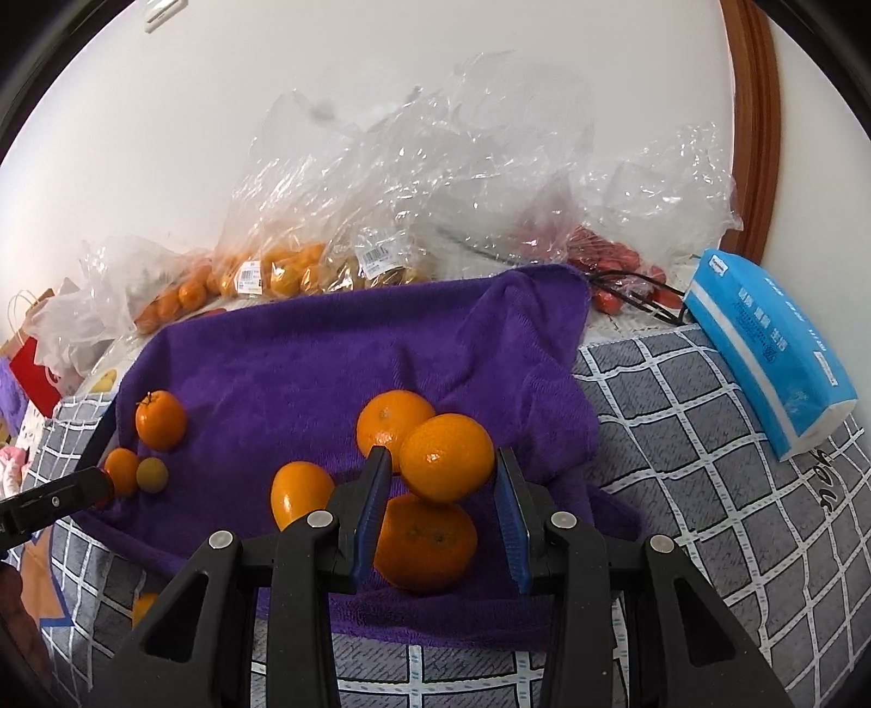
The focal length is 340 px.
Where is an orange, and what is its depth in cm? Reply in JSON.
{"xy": [449, 456], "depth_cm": 10.2}
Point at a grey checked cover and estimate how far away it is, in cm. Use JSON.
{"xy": [657, 389], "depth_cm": 17.9}
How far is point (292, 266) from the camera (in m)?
0.308
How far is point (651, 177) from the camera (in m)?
0.260
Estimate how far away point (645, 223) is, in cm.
26.8
